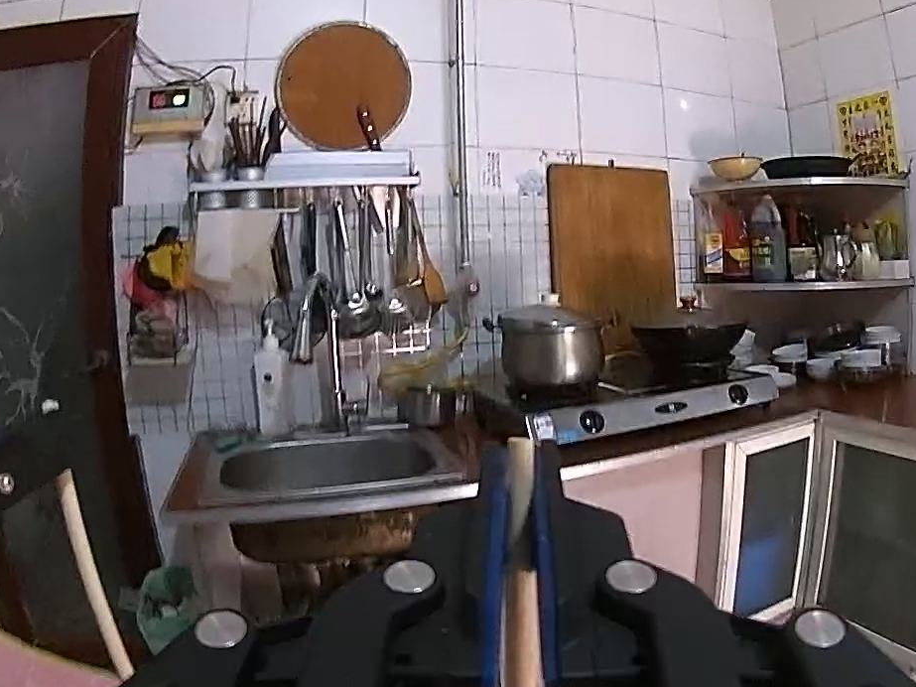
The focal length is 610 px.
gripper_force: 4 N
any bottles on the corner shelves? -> yes, several
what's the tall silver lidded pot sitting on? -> It's sitting on the gas stove.
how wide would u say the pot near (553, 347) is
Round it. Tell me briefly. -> About 0.2 metres.
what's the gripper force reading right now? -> The gripper force reads 4 N.
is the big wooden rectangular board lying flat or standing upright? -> standing upright
